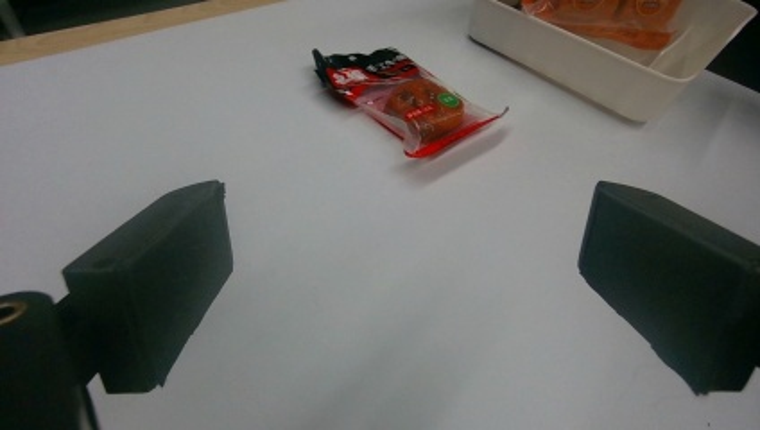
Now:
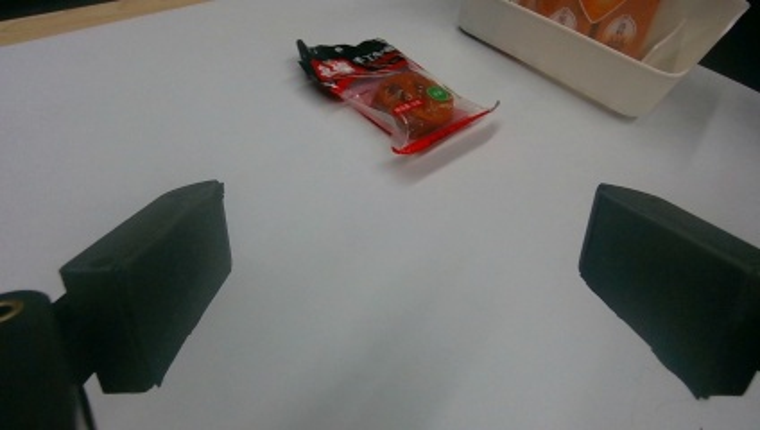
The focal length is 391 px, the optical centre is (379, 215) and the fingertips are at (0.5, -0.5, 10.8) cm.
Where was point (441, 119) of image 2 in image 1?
[452, 124]
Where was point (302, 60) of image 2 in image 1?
[317, 68]
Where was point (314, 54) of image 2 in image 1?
[329, 63]
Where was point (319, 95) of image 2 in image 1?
[334, 102]
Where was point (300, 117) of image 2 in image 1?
[313, 122]
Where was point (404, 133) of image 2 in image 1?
[415, 138]
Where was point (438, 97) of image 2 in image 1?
[448, 103]
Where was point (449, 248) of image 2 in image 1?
[458, 248]
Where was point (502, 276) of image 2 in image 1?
[509, 276]
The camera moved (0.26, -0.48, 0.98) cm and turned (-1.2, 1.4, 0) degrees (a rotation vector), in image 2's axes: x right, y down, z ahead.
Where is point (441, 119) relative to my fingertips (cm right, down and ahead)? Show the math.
Match in image 1: (452, 124)
Lens distortion: small
Without the rotation = (452, 124) rotated by (1.2, -1.4, 0) degrees = (443, 116)
Parallax in y = 116 - 119 = -3 px, too small to triangulate
Estimated depth ≈ 28.8 cm
Right of the camera = (x - centre x) × depth / focal length = (441 - 379) × 28.8 / 391 = 4.6 cm
Down from the camera = (y - centre y) × depth / focal length = (119 - 215) × 28.8 / 391 = -7.1 cm
From the fingertips = (right, down, depth) - fingertips = (4.6, -7.1, 28.8) - (0.5, -0.5, 10.8) = (4.1, -6.6, 18.0) cm
Is that point where the fingertips would close? no
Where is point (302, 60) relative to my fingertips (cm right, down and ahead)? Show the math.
Match in image 1: (317, 68)
Lens distortion: small
Without the rotation = (317, 68) rotated by (1.2, -1.4, 0) degrees = (307, 58)
Parallax in x = 307 - 302 = 5 px, too small to triangulate
Estimated depth ≈ 31.0 cm
Right of the camera = (x - centre x) × depth / focal length = (302 - 379) × 31.0 / 391 = -6.1 cm
Down from the camera = (y - centre y) × depth / focal length = (60 - 215) × 31.0 / 391 = -12.3 cm
From the fingertips = (right, down, depth) - fingertips = (-6.1, -12.3, 31.0) - (0.5, -0.5, 10.8) = (-6.6, -11.8, 20.2) cm
Is that point where the fingertips would close? no
